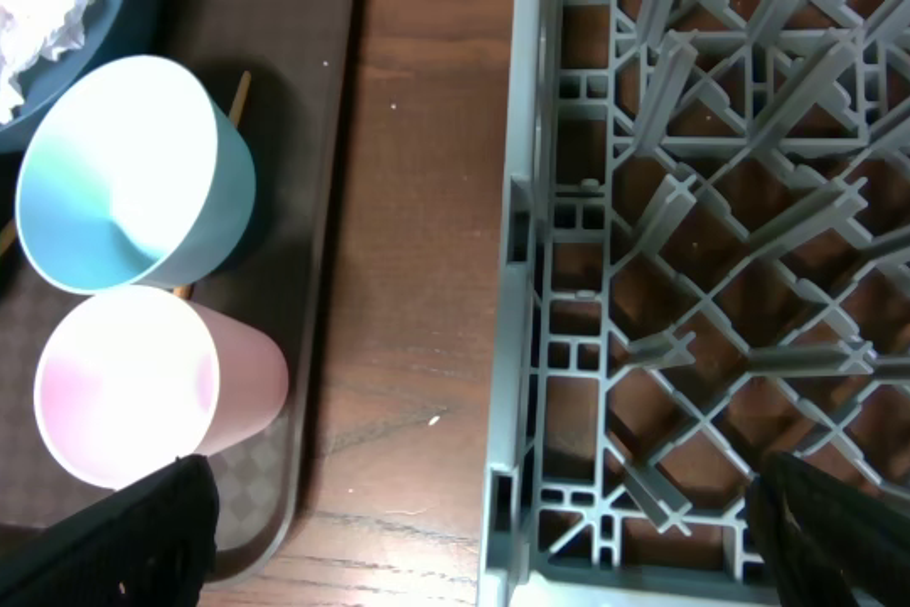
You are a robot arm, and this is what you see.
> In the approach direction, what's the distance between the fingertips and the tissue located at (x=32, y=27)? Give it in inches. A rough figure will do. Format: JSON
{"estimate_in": 11}
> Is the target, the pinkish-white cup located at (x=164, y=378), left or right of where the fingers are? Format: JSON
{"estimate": "left"}
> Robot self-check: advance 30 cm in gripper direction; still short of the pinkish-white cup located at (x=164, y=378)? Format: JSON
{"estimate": false}
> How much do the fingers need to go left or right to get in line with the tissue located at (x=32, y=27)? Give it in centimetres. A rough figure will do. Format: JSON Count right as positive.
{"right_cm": -25}
